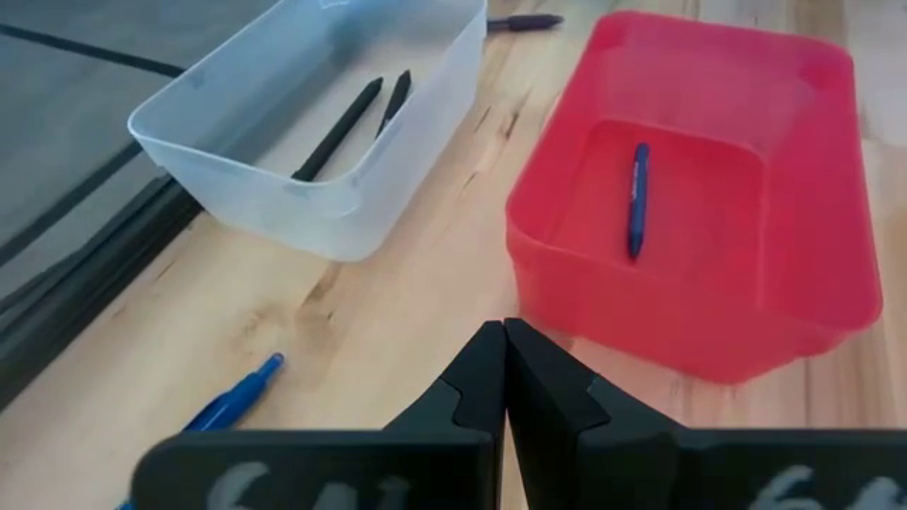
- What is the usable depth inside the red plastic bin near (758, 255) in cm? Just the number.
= 6.5
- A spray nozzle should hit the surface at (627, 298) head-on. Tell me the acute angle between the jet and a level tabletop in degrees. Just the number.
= 4
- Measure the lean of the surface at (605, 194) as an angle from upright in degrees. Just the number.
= 90
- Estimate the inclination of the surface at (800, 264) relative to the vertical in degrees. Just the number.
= 2
